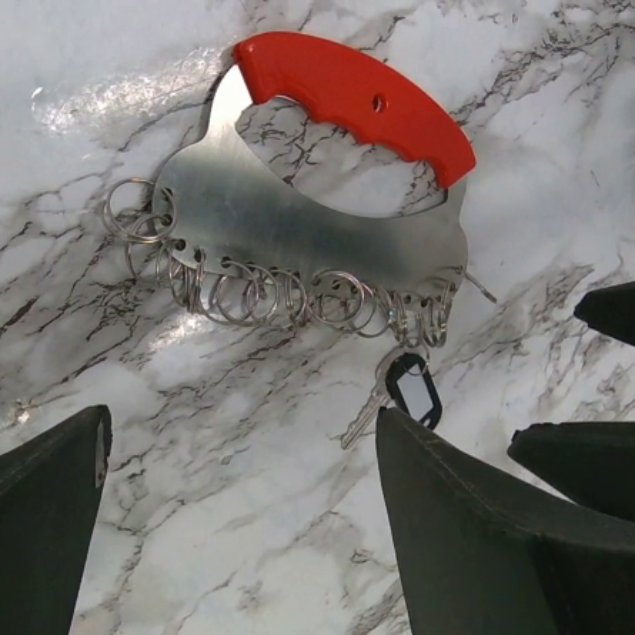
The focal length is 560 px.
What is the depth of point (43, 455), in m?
0.107
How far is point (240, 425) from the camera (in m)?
0.228
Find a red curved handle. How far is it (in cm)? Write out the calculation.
Location: (344, 89)
Endpoints: (345, 128), (376, 59)
Apparent size = √((376 − 345)² + (128 − 59)²) = 76 px
Physical size ≈ 2.7 cm
Depth = focal length × physical size / apparent size = 560 × 2.7 / 76 = 19.9 cm
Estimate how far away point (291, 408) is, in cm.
23.8
